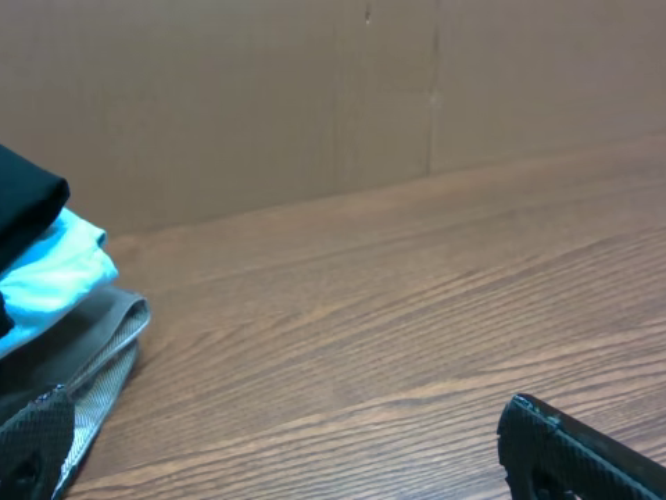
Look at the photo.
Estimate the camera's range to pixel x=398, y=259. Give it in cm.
49 cm
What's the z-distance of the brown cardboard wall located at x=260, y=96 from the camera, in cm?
55 cm
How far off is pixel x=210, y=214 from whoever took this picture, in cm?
60 cm
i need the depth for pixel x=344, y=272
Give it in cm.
47 cm
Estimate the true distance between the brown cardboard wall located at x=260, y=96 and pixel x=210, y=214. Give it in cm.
17 cm
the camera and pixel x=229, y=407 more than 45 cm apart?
No
